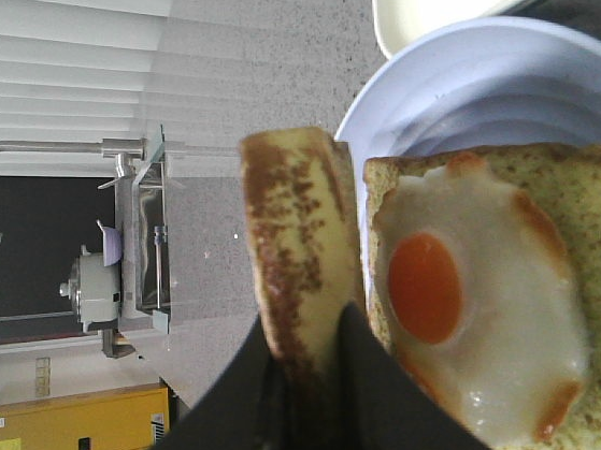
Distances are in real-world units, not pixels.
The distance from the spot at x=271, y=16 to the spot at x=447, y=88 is 10 inches.
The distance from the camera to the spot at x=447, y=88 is 8 inches.
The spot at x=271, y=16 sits 16 inches from the camera.
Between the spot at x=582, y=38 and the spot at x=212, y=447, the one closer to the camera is the spot at x=212, y=447.
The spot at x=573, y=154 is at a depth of 6 inches.
